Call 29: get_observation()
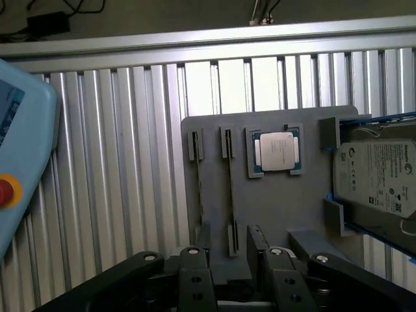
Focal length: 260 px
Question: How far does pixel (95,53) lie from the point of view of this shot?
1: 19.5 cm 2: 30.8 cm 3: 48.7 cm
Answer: 2

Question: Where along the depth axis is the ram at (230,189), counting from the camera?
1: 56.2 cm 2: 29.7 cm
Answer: 2

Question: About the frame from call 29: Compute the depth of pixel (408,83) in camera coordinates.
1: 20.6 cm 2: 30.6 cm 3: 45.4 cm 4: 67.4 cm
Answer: 2

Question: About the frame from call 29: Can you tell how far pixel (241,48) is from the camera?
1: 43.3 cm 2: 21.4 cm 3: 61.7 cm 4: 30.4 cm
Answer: 4

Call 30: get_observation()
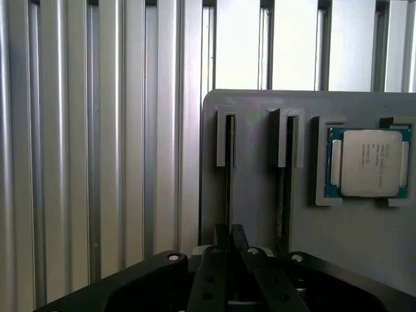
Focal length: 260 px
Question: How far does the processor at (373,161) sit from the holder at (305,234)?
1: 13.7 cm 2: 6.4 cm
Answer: 2

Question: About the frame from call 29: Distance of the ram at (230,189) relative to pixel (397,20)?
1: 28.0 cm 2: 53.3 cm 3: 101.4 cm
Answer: 1

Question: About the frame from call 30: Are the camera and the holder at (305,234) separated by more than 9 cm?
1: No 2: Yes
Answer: 2

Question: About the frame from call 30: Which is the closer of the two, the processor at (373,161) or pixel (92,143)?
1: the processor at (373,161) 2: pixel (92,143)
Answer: 1

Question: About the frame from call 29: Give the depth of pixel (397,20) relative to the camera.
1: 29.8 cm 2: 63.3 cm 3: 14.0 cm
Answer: 1

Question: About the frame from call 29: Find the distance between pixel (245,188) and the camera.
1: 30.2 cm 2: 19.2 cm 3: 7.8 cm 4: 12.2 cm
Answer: 1

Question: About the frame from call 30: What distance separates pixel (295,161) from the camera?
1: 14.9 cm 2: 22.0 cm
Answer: 1

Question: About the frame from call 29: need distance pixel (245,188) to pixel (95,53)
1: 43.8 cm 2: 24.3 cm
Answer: 2

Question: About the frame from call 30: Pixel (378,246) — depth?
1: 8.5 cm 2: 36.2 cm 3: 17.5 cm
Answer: 3

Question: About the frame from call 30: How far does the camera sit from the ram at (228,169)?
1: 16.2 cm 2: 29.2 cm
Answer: 1

